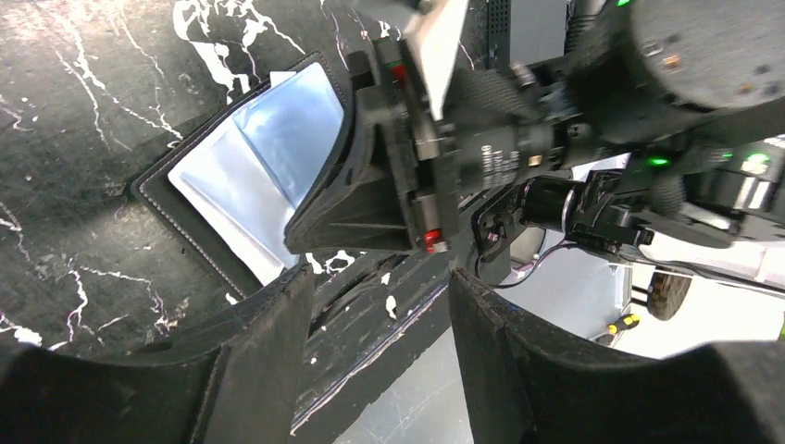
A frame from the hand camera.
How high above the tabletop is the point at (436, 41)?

It's 0.151m up.

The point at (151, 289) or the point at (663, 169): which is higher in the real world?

It's the point at (663, 169).

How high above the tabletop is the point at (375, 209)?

Its height is 0.099m.

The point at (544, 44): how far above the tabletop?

Its height is 0.025m.

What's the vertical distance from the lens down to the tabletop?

The camera is at 0.262m.

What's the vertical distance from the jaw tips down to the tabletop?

The tips are 0.155m up.

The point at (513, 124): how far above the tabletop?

Its height is 0.154m.

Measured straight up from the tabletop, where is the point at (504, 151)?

Its height is 0.152m.

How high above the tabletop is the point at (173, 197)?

It's 0.037m up.

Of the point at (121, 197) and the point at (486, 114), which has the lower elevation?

The point at (121, 197) is lower.

